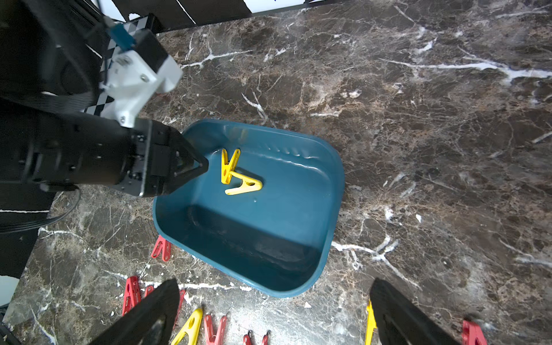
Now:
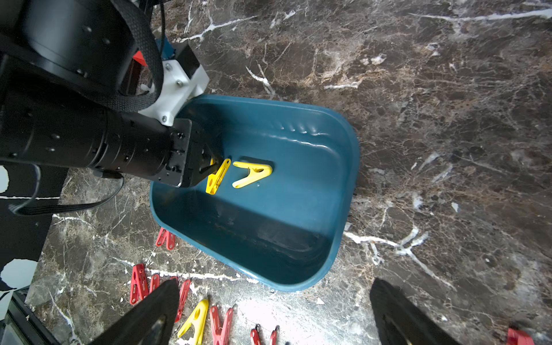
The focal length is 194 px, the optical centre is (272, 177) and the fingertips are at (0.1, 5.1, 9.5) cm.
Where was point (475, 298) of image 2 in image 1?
[437, 295]
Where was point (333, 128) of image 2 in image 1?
[318, 151]
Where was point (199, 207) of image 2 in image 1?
[196, 220]
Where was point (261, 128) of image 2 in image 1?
[258, 150]
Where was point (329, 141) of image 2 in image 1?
[318, 163]
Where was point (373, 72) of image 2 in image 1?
[350, 104]
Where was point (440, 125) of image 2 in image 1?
[405, 150]
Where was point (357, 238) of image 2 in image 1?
[339, 246]
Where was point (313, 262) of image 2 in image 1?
[304, 271]
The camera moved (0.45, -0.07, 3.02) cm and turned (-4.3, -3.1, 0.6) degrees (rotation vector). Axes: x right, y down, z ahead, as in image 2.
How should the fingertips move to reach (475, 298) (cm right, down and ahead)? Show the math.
Same point in image 1: (437, 295)
Lens distortion: small
Without the rotation = (437, 295) rotated by (4.3, 3.1, -0.6) degrees = (450, 279)
Shift in x = 450 - 475 = -25 px
Pixels from centre = 450 - 272 = 178 px
Depth = (focal length * move right - pixels from centre * move ahead) / shift = (194 * 0.45 - 178 * 3.02) / (-25) = (87.3 - 537.56) / (-25) = -450.26 / (-25) = 18.0 cm
Right of the camera ≈ 19.0 cm
Down from the camera ≈ 10.5 cm
From the fingertips = (right, down, depth) - fingertips = (19.0, 10.5, 18.0) - (0.1, 5.1, 9.5) = (18.9, 5.4, 8.5) cm
Would closing now pinch that exact spot? no
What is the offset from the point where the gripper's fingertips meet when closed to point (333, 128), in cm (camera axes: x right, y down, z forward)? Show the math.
Same point in image 1: (318, 151)
Lens distortion: small
Without the rotation = (318, 151) rotated by (4.3, 3.1, -0.6) degrees = (330, 135)
Shift in y = 135 - 128 = 7 px, too small to triangulate
Depth ≈ 20.2 cm
Right of the camera ≈ 6.3 cm
Down from the camera ≈ -4.7 cm
From the fingertips = (right, down, depth) - fingertips = (6.3, -4.7, 20.2) - (0.1, 5.1, 9.5) = (6.2, -9.8, 10.7) cm
Would closing now pinch that exact spot? no
